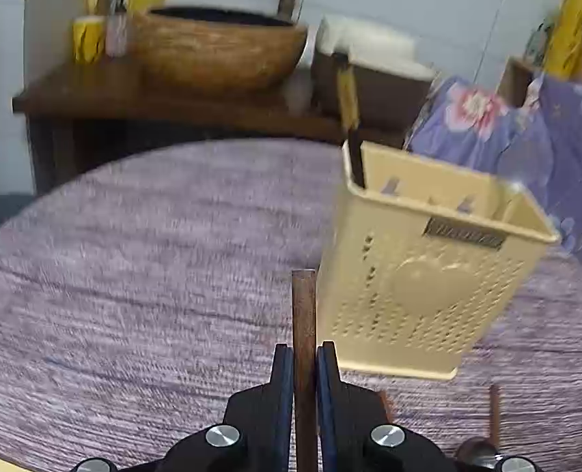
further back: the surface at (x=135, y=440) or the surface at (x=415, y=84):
the surface at (x=415, y=84)
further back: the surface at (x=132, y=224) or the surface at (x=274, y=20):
the surface at (x=274, y=20)
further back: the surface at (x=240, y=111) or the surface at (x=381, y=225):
the surface at (x=240, y=111)
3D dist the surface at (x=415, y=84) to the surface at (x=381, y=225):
585 mm
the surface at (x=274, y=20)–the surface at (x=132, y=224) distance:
727 mm
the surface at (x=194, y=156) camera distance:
545 mm
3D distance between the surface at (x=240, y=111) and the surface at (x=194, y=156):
230 mm
